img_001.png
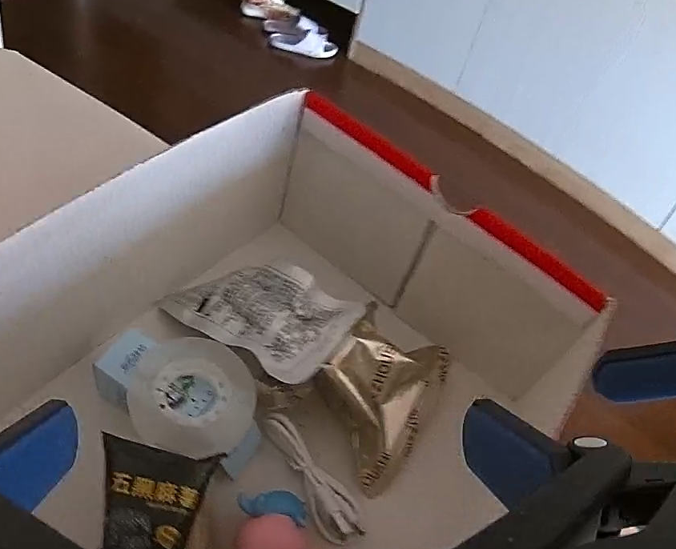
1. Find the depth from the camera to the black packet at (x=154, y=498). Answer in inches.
9.0 inches
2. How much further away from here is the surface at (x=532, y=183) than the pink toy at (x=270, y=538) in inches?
70.4 inches
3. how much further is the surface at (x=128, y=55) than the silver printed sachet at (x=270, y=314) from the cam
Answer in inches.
67.6 inches
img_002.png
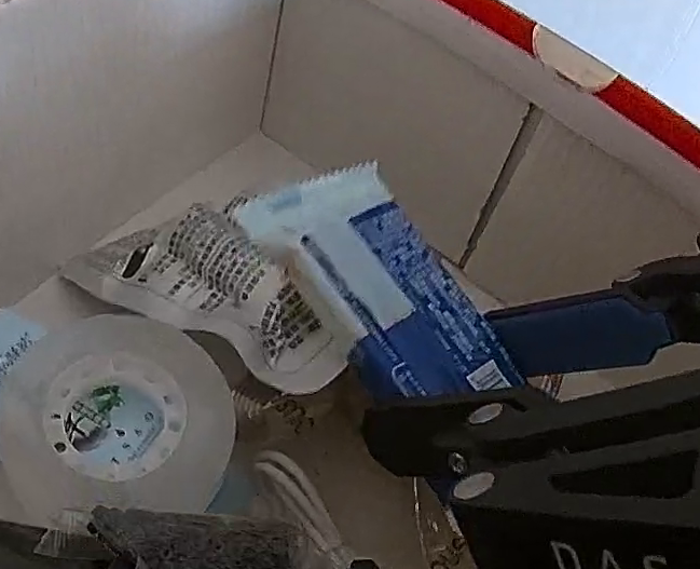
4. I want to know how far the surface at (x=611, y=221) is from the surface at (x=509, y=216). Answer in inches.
1.6 inches
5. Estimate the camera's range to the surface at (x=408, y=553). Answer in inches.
9.0 inches
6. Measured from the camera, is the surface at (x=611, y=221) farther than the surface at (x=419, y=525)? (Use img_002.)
yes
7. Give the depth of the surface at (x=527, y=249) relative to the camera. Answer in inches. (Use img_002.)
11.8 inches
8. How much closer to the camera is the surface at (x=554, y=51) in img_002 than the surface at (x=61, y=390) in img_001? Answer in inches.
1.8 inches
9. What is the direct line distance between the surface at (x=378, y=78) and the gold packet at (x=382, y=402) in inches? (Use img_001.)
84.6 inches
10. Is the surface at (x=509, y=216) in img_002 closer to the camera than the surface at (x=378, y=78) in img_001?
yes
